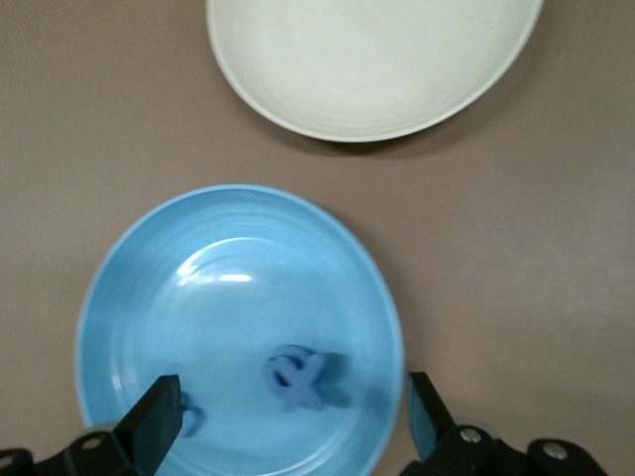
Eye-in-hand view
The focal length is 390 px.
depth reading for the spot at pixel (172, 456) - 9.4 inches
can see the blue letter - true
the spot at pixel (224, 414) z-depth - 9.4 inches
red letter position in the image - not in this picture
